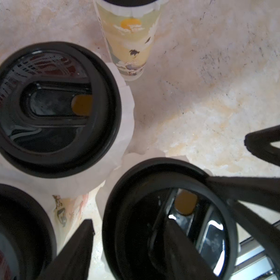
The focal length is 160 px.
sideways offset of the black lid at (53, 111) from fingertips (cm; use signs: + is right): -4.5
gripper line to the black lid at (53, 111), vertical (wrist cam) (cm; use signs: + is down): -5.8
